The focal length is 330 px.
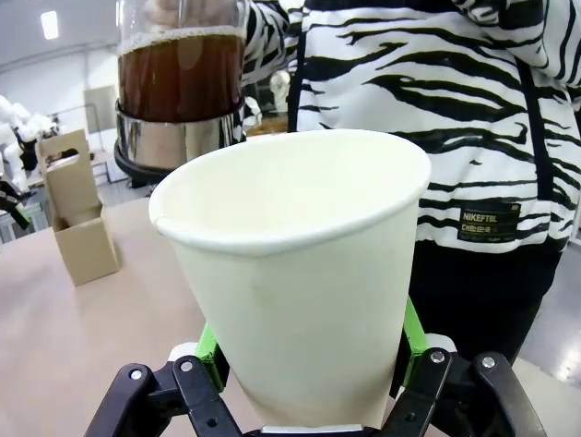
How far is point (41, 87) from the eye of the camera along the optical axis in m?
4.360

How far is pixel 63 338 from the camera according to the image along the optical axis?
0.319 metres

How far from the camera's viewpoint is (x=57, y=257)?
0.545m

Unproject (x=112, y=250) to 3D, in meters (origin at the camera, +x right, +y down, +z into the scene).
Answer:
(-0.270, 0.048, 0.463)

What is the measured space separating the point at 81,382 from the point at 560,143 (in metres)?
0.493

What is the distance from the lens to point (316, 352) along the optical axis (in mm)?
81

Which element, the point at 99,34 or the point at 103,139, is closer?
the point at 99,34

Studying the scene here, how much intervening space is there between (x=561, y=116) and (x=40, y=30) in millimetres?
5117

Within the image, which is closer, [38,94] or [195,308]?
[195,308]

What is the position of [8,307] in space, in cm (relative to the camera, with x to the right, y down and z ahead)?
(-44.4, 13.7, 38.0)

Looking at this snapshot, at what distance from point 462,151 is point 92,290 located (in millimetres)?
490

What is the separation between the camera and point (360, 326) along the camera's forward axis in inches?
3.16

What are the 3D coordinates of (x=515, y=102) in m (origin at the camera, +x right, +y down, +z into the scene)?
(0.186, -0.098, 0.224)

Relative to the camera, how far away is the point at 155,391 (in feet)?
0.290

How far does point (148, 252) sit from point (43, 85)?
19.951ft

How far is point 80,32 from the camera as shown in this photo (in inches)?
149.30

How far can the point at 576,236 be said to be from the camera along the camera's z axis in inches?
80.90

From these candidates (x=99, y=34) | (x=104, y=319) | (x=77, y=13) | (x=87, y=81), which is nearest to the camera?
(x=104, y=319)

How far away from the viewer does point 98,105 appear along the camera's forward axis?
5131 mm

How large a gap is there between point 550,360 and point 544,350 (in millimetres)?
77

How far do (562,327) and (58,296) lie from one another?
200.1 cm

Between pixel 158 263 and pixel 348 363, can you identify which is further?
pixel 158 263

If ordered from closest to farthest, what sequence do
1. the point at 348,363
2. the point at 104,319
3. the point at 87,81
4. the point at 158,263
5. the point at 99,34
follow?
1. the point at 348,363
2. the point at 104,319
3. the point at 158,263
4. the point at 99,34
5. the point at 87,81
